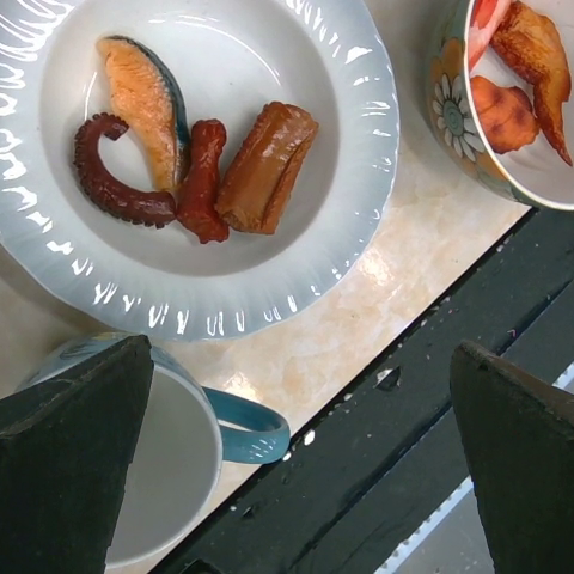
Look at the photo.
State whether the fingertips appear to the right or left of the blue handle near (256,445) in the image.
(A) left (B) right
(B) right
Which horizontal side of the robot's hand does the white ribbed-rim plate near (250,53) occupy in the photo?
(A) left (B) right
(A) left
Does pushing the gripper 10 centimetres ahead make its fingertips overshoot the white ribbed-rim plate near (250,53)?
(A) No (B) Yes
(A) No
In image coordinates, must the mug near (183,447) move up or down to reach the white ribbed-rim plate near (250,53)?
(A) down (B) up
(B) up
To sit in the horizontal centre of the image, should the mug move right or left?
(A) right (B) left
(A) right
